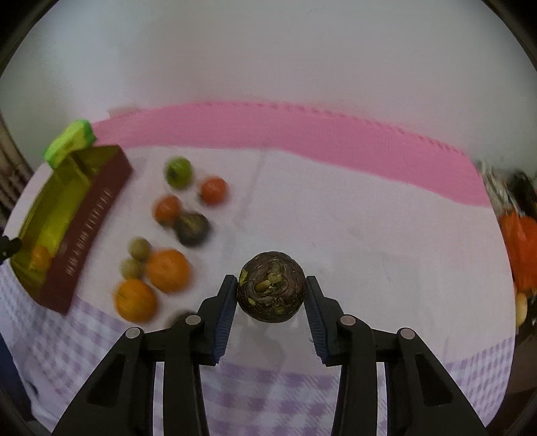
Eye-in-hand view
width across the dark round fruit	3.6 cm
